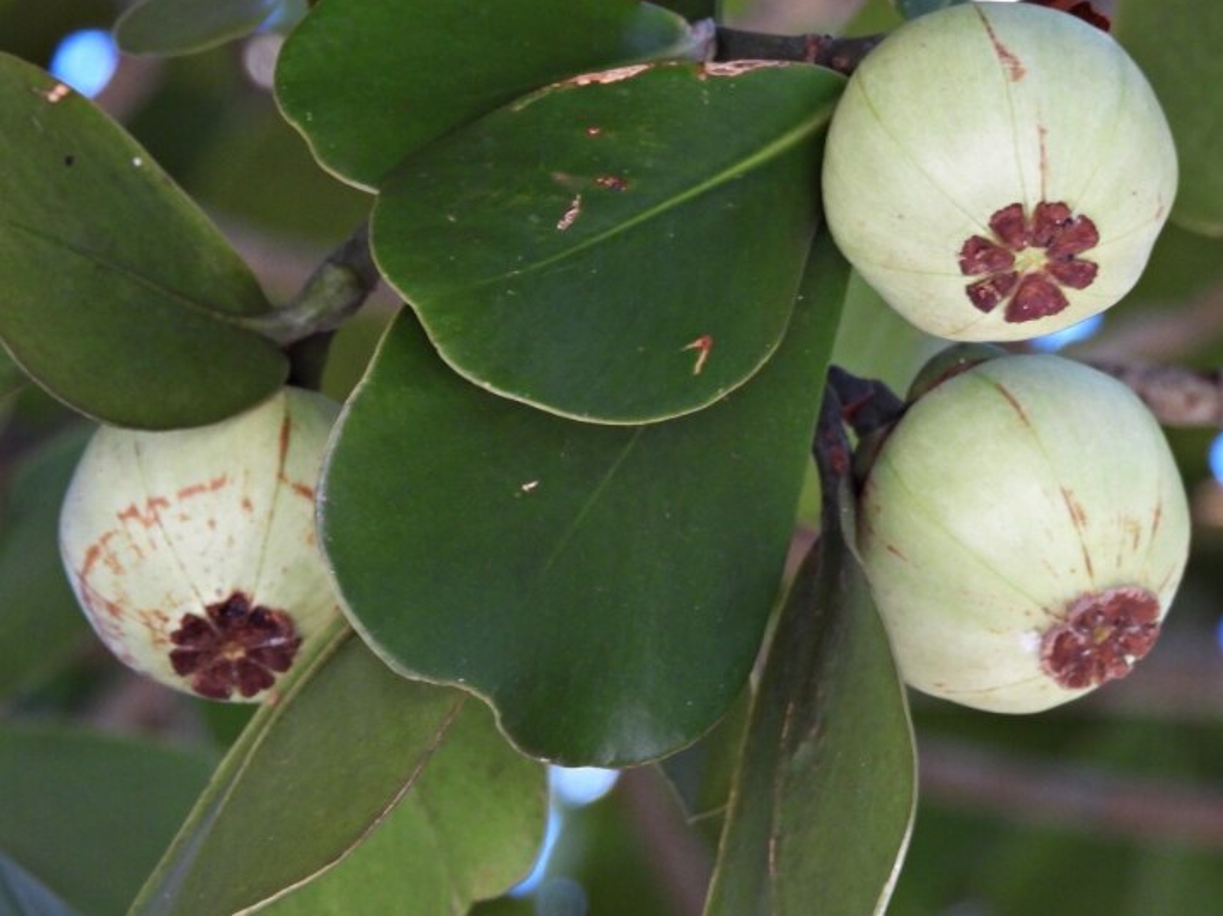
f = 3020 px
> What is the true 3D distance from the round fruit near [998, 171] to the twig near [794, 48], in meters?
Roughly 0.063 m in a straight line.
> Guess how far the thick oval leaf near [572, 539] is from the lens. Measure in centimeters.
Maybe 52.0 cm.
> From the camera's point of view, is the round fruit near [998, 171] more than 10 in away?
Yes
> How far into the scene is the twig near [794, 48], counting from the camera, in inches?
Roughly 21.8 in.
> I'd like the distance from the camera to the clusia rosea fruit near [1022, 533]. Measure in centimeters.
Close to 52.0 cm.
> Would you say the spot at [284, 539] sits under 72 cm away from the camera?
Yes
